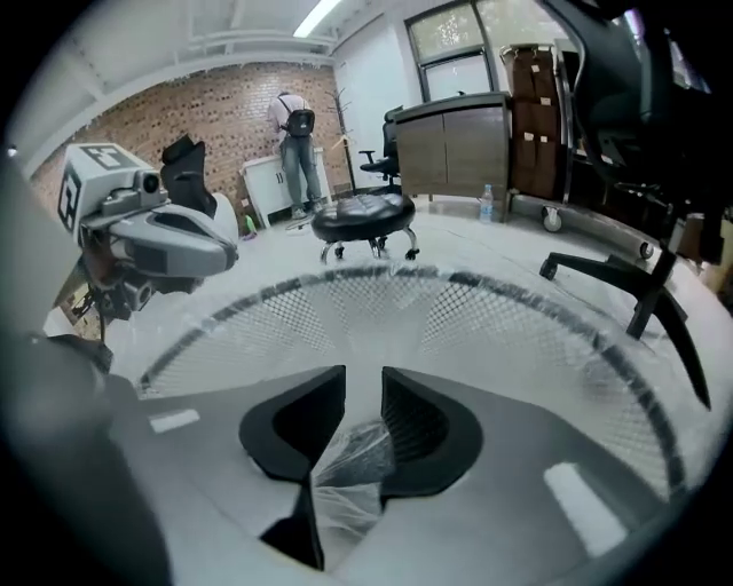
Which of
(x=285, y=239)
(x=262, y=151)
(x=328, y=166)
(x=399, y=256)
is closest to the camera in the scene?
(x=399, y=256)

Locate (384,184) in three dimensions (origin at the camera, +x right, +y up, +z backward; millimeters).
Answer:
(287, 1528, -2353)

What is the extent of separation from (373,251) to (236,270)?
930mm

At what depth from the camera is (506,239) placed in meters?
0.676

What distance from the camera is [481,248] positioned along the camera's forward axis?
64.1 cm

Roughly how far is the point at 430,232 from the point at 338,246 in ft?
1.595

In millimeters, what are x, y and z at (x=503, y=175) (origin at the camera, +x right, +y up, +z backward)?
(776, 627, -715)

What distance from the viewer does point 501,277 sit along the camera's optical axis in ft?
1.556

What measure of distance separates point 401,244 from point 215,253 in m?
0.753

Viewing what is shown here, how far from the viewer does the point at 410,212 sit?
0.456 meters

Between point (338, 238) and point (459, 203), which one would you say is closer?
point (338, 238)

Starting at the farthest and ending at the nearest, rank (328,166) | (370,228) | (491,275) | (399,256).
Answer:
(328,166)
(399,256)
(491,275)
(370,228)

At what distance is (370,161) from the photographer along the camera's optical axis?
1984 mm

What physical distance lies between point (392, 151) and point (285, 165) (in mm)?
1311

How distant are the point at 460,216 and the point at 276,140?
262.6 centimetres

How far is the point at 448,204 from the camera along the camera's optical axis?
1368mm

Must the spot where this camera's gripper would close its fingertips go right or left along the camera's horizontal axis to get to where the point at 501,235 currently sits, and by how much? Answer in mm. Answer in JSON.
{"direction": "right", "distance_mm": 696}

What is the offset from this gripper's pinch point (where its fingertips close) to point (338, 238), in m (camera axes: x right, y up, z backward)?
(-0.063, 0.181, -0.335)

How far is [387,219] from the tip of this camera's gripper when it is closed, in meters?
0.388

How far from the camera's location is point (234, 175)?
1.720 meters

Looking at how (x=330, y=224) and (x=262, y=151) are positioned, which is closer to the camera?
(x=330, y=224)

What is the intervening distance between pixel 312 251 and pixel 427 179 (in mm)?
952

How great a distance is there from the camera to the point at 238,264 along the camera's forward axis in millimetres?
999

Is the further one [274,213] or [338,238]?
[274,213]

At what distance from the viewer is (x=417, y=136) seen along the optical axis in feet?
3.096

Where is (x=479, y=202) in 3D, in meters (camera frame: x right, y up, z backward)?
(1.071, 0.800, -1.354)
